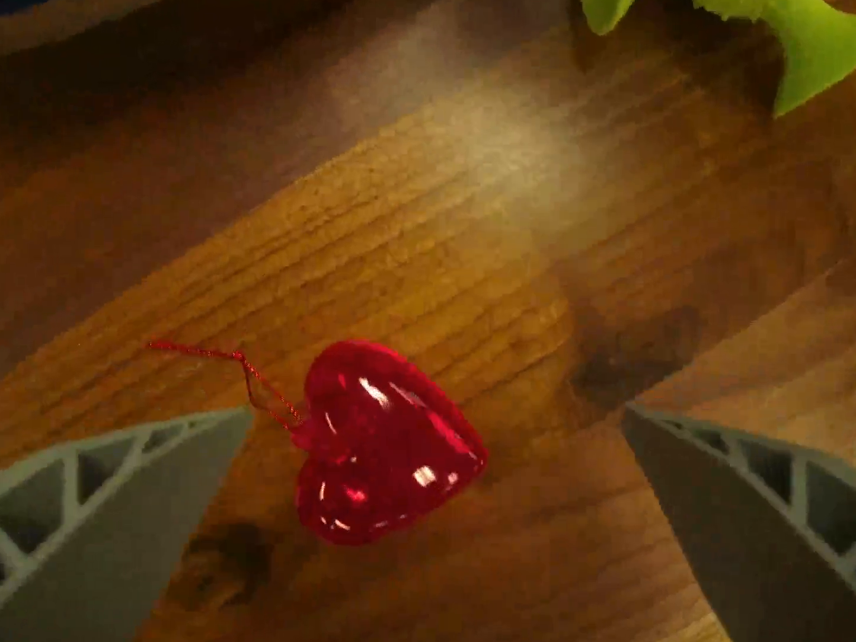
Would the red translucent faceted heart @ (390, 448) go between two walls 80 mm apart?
yes
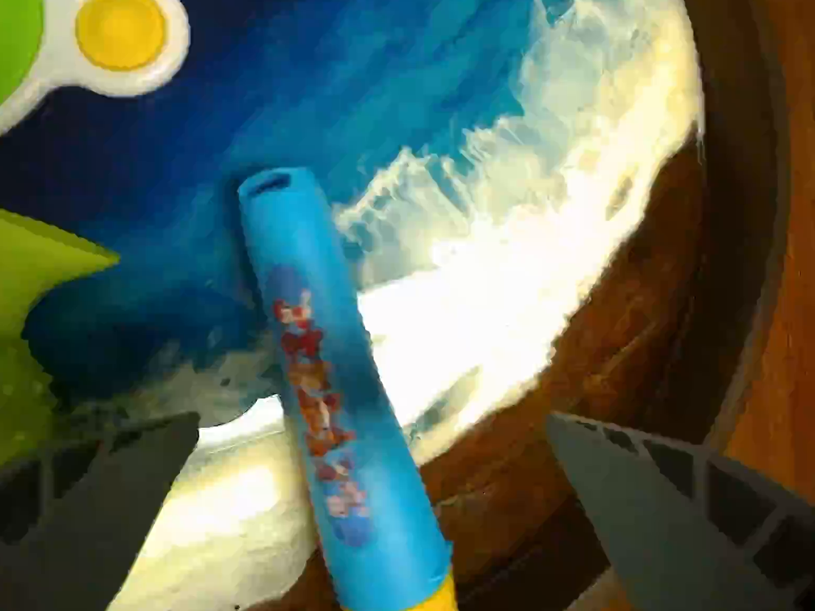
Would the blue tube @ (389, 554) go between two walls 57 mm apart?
yes
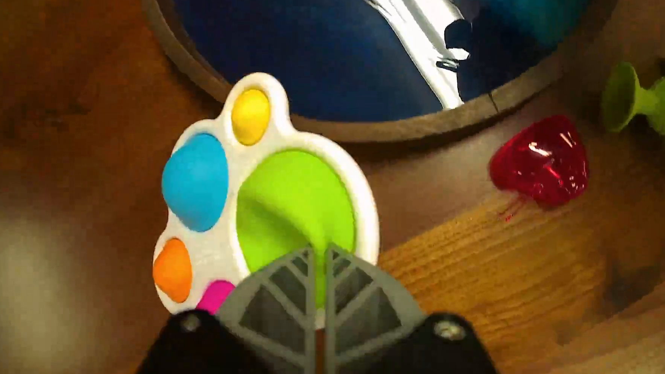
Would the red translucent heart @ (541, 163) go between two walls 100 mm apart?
yes
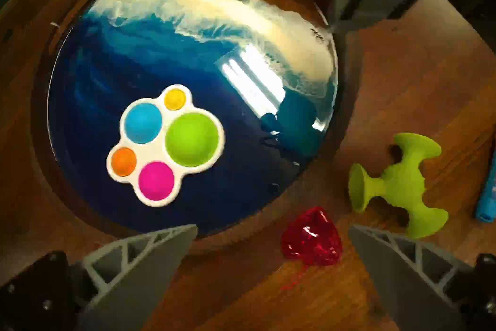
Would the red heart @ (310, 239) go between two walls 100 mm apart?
yes
